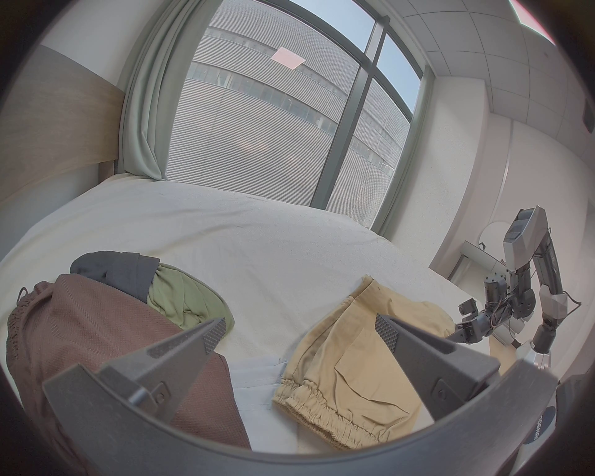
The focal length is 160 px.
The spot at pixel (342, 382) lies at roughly 16.8 cm from the camera.
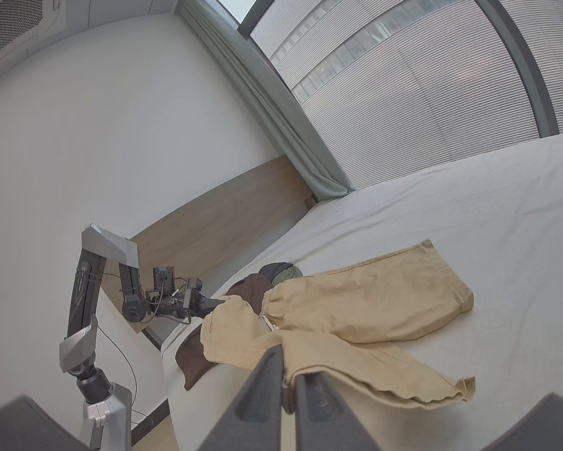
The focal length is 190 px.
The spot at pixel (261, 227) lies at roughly 124.0 cm from the camera.
